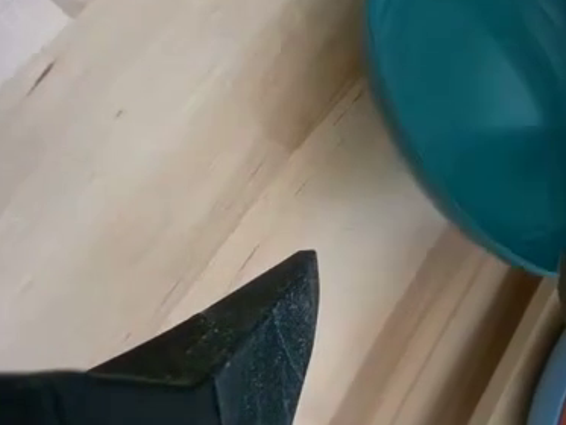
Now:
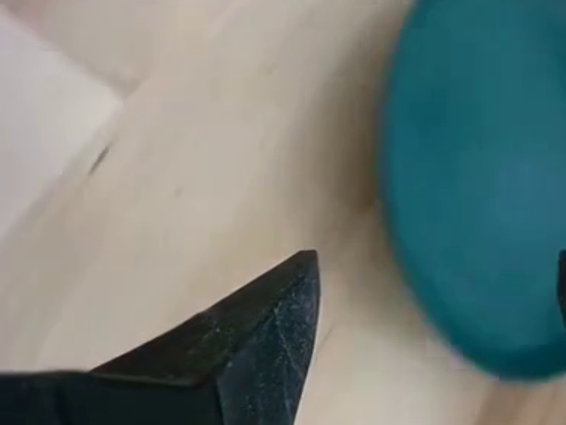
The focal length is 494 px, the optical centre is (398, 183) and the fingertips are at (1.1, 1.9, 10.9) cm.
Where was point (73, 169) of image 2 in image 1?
[17, 79]
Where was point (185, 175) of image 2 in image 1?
[129, 97]
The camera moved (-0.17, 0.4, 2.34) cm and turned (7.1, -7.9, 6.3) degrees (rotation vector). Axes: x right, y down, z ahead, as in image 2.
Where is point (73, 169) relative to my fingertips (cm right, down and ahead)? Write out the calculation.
Same point in image 1: (17, 79)
Lens distortion: small
Without the rotation = (17, 79) rotated by (-7.1, 7.9, -6.3) degrees = (115, 182)
Parallax in x = 115 − 73 = 42 px
Pixels from centre = 115 − 398 = -283 px
Depth = (focal length × move right − pixels from centre × move ahead) ÷ parallax = (494 × (-0.17) − (-283) × 2.34) ÷ 42 = (-83.98 − (-662.22)) ÷ 42 = 578.24 ÷ 42 = 13.8 cm
Right of the camera = (x − centre x) × depth ÷ focal length = (73 − 398) × 13.8 ÷ 494 = -9.1 cm
Down from the camera = (y − centre y) × depth ÷ focal length = (169 − 183) × 13.8 ÷ 494 = -0.4 cm
Offset = (right, down, depth) − fingertips = (-9.1, -0.4, 13.8) − (1.1, 1.9, 10.9) = (-10.2, -2.3, 2.9) cm
Would closing now pinch that exact spot? no
